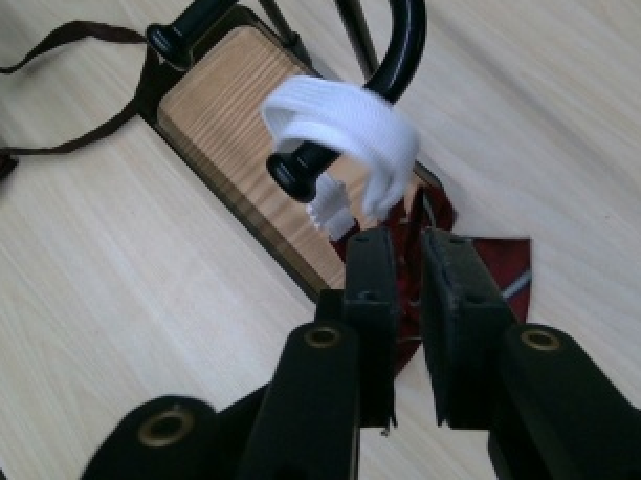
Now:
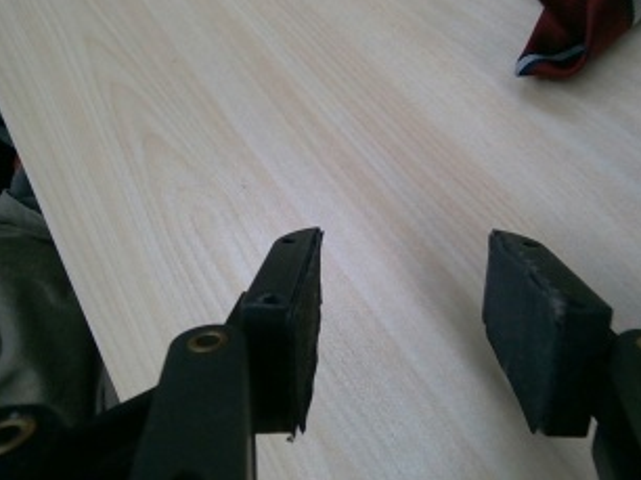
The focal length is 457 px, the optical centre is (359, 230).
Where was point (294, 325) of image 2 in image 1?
on the gripper
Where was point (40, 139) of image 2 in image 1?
out of view
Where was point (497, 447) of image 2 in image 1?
out of view
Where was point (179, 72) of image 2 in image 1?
[101, 342]
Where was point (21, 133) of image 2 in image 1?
out of view
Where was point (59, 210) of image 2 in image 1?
[4, 444]
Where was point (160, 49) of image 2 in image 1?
[83, 319]
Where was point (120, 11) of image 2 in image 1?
[43, 276]
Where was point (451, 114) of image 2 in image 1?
hidden
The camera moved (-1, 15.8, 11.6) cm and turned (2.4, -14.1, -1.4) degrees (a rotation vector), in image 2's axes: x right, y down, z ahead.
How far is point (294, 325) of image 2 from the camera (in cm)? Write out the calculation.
Same point in image 1: it moves with the camera, so can't triangulate
Depth ~ 7.2 cm
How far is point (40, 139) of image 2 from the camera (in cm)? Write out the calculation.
Same point in image 1: out of view, so can't triangulate
Depth ~ 24.1 cm
